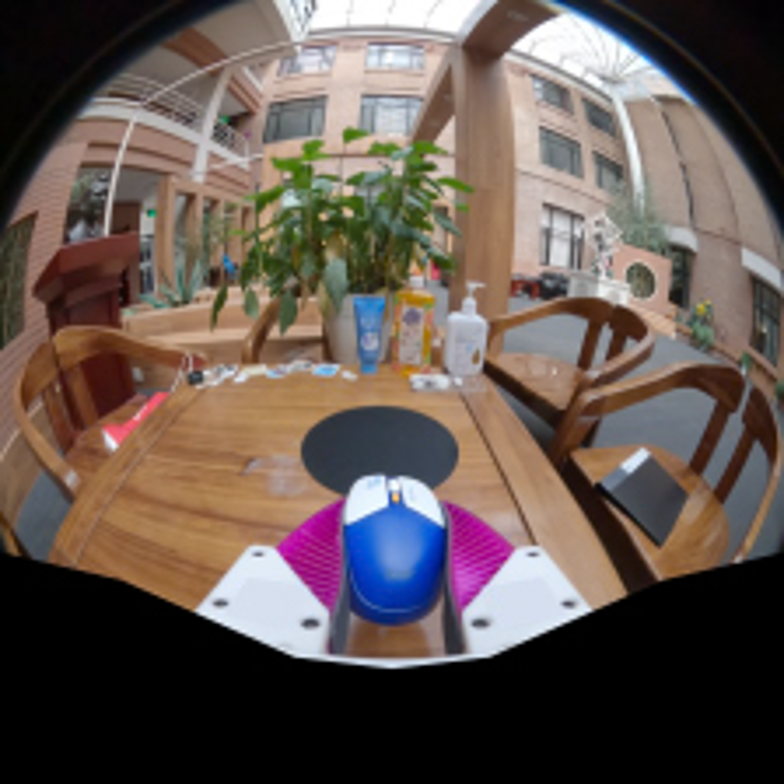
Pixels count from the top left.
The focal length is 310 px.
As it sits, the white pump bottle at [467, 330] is 15.1 cm tall.
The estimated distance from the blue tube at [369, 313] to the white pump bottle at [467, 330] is 20.3 cm.
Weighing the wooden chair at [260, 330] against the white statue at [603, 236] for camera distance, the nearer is the wooden chair.
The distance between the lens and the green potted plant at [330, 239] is 87.9 cm.
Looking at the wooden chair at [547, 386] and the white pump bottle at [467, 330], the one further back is the wooden chair.
